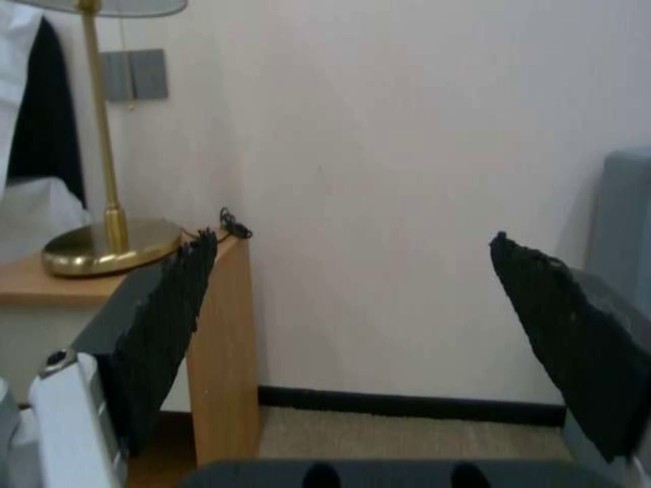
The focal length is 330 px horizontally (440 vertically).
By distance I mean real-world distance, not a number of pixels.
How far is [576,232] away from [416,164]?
426 mm

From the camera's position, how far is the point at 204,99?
84.1 cm

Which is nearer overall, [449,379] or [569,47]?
[569,47]

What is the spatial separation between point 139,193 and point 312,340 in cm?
56.9

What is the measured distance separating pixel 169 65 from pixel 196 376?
23.85 inches

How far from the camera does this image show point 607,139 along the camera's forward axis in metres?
0.776

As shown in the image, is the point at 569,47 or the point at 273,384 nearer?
the point at 569,47

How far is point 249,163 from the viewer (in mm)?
862

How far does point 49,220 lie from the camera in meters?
0.790

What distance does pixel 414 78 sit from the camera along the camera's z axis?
791mm

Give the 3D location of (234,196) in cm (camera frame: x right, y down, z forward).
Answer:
(-24.1, -10.0, 88.4)

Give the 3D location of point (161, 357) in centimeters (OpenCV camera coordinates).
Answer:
(-4.4, 2.3, 8.9)

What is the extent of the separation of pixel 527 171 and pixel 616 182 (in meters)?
0.173

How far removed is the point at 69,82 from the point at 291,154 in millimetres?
596

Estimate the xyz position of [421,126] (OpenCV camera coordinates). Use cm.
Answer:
(23.9, -22.1, 81.0)

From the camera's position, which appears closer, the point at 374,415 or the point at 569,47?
the point at 569,47

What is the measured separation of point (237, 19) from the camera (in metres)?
0.798

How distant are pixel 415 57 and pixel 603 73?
16.86 inches

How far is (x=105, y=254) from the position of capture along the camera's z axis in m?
0.559

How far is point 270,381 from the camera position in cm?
99.3

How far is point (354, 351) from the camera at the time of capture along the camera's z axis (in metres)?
0.947
